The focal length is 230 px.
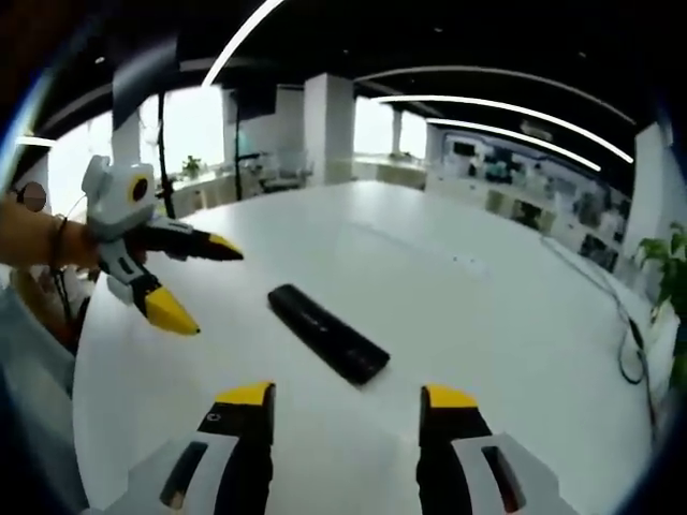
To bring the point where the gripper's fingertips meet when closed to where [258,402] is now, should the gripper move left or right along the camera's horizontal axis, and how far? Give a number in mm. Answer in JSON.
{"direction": "left", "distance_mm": 47}

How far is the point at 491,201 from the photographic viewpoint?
7.092 ft

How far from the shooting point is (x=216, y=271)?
1.016ft

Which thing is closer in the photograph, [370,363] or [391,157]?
[370,363]

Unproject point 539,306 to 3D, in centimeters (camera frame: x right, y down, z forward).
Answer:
(30.6, 4.9, 25.9)

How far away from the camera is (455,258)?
381mm

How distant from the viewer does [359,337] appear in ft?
0.663

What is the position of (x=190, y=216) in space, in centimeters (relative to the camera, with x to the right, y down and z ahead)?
(-48.9, -18.7, 57.8)

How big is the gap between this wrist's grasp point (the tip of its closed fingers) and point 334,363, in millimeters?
64

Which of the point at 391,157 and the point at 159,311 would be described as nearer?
the point at 159,311

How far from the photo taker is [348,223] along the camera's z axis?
502mm

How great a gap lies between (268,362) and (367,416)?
9.8 cm

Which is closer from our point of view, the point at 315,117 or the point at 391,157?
the point at 315,117

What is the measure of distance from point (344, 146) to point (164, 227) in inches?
156.07

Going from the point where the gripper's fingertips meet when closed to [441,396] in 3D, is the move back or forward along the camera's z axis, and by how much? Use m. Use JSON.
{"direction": "back", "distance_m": 0.042}

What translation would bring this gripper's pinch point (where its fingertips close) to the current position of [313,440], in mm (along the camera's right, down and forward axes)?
(-34, 61, 1)

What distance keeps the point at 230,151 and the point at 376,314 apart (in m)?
3.648

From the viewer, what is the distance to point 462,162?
225.1cm

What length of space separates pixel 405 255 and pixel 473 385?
24.9cm

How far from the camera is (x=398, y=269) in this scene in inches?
13.12

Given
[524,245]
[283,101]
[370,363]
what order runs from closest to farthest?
[370,363] < [524,245] < [283,101]

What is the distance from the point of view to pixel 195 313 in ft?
0.753

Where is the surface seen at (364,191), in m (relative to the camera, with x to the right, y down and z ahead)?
(0.074, -0.328, 0.845)

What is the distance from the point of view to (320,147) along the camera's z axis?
3.350m

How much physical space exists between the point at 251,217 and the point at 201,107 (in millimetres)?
3328

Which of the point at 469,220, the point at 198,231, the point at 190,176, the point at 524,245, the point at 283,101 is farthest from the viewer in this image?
the point at 283,101

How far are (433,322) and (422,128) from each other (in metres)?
5.616
